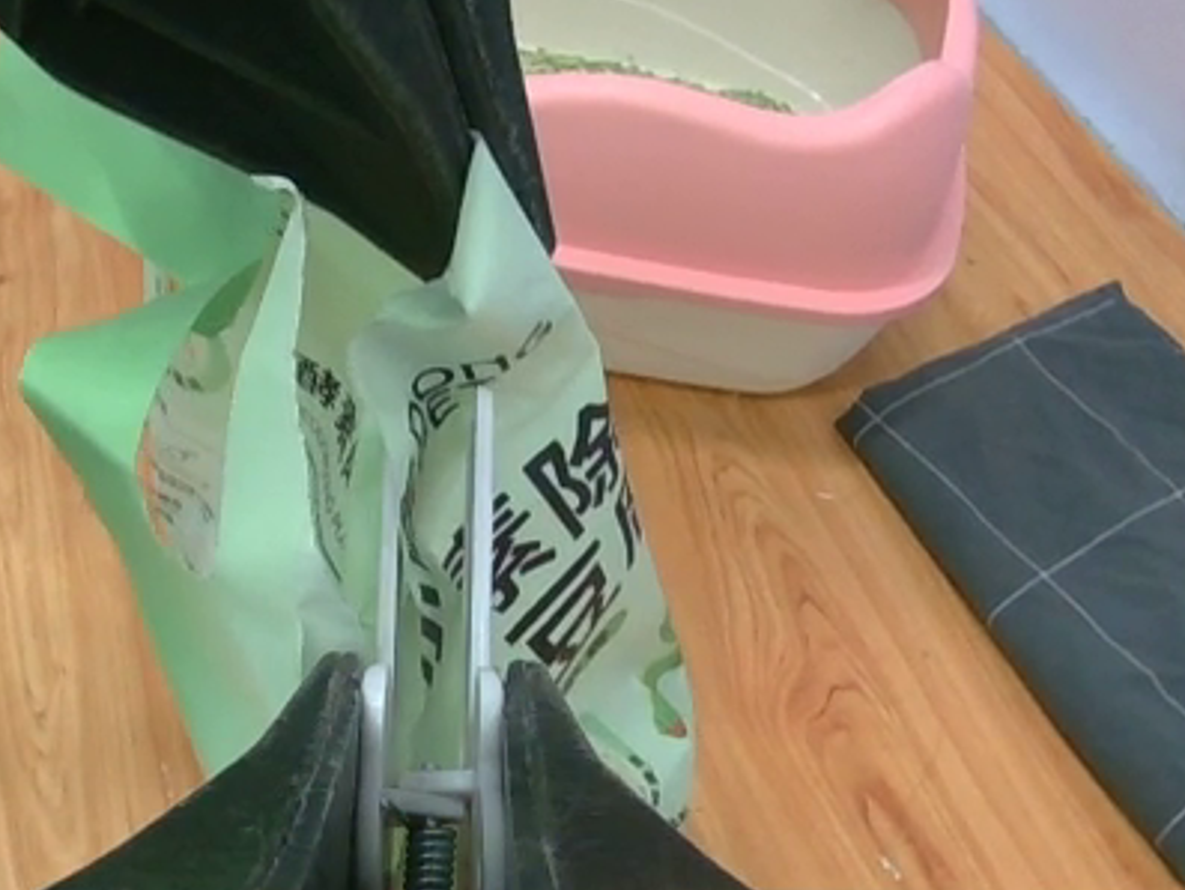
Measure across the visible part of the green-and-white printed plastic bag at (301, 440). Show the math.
Actual size ≈ 8.3 cm
Opposite edges: (90, 498), (597, 361)
Apparent size = √((597 - 90)² + (498 - 361)²) = 525 px
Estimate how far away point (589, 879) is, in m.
0.080
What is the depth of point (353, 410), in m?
0.159
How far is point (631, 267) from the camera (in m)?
0.451
